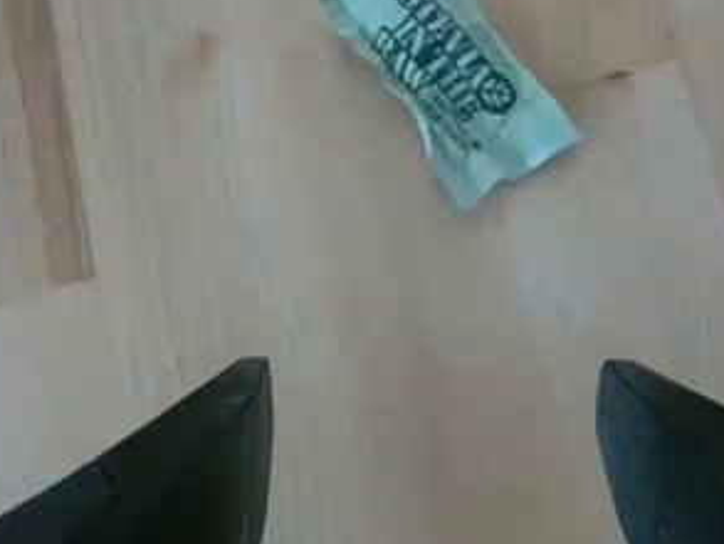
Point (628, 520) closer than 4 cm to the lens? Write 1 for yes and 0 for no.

0

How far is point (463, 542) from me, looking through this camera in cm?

15.5 cm.

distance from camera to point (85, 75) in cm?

18.3 cm.

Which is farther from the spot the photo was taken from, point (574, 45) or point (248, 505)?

Point (574, 45).

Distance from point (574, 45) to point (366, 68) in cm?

4.4 cm.

